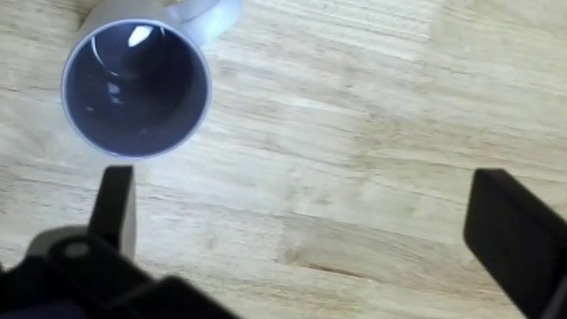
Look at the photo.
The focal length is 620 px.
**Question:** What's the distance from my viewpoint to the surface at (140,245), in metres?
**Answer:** 0.523 m

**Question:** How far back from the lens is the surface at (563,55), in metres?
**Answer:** 0.549 m

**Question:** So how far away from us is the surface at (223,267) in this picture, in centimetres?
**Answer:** 55.4 cm

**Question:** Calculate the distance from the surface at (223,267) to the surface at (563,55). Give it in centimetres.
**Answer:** 33.5 cm

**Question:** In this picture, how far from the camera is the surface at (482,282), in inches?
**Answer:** 24.9 in

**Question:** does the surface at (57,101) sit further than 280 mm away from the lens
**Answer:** Yes

